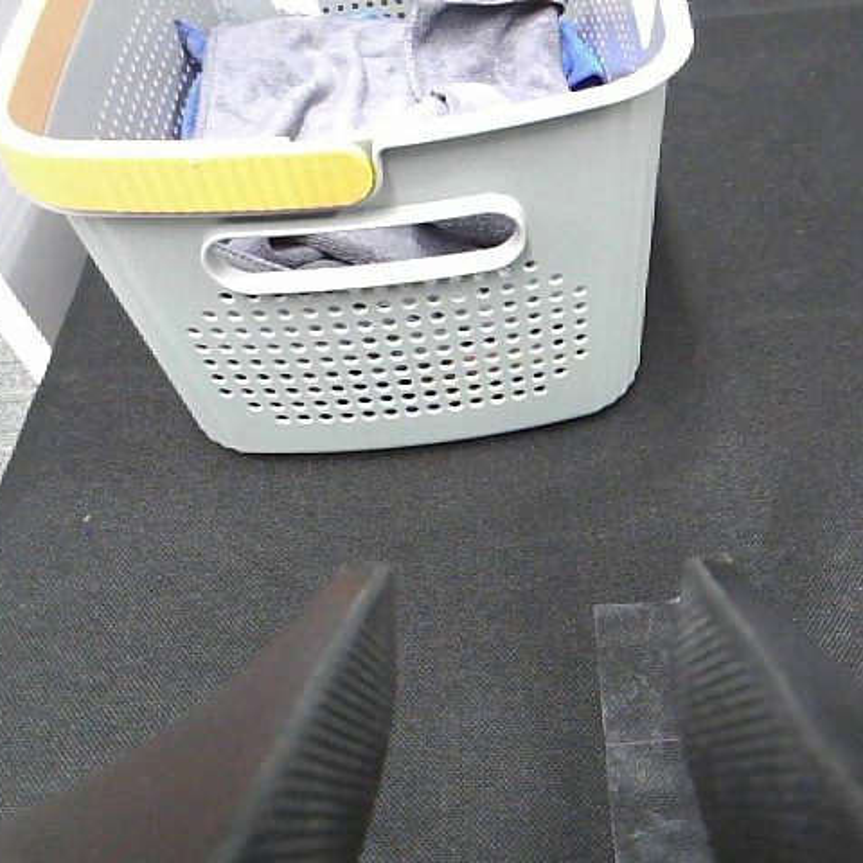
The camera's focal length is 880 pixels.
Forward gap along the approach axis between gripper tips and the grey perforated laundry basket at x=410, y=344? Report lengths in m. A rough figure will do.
0.26 m
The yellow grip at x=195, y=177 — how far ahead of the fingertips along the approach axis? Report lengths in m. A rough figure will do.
0.21 m
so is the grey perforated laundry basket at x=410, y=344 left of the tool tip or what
yes
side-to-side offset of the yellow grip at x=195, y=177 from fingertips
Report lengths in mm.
110 mm to the left
